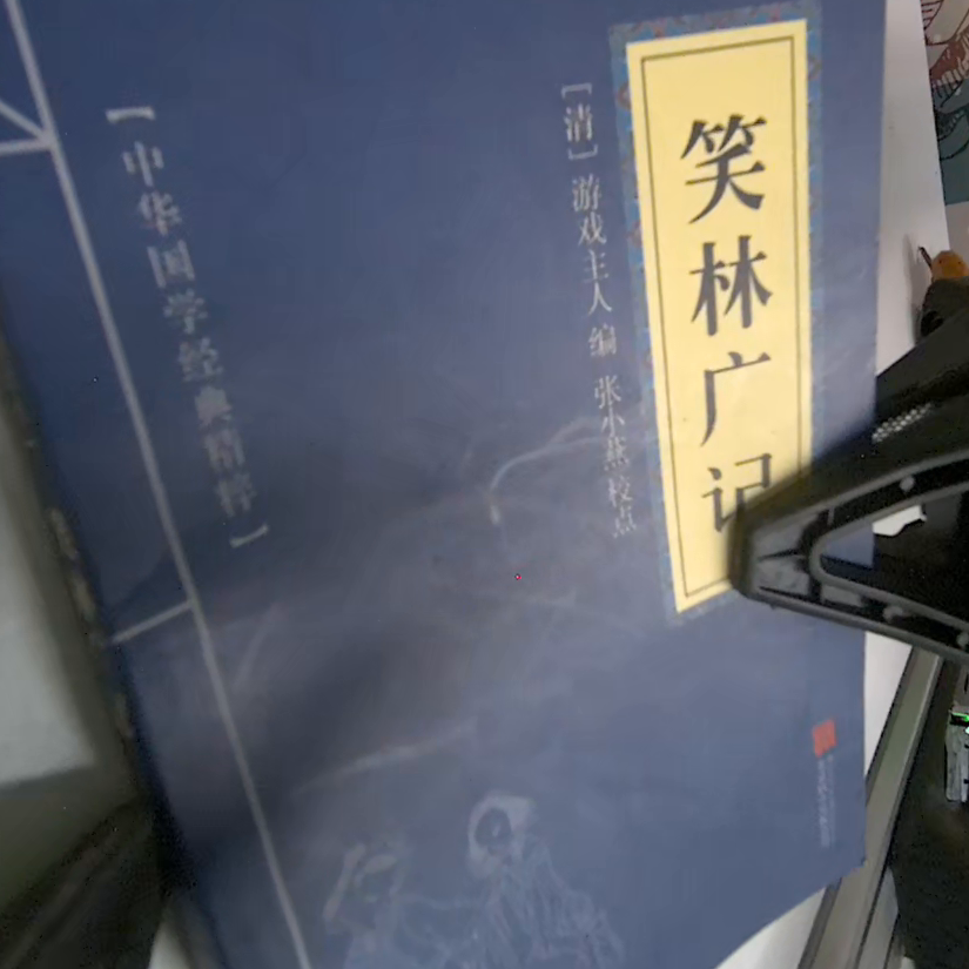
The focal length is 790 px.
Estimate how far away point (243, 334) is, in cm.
9.9
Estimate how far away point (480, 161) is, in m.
0.110
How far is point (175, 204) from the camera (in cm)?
9.3
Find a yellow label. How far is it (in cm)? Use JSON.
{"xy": [722, 150], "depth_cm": 12.7}
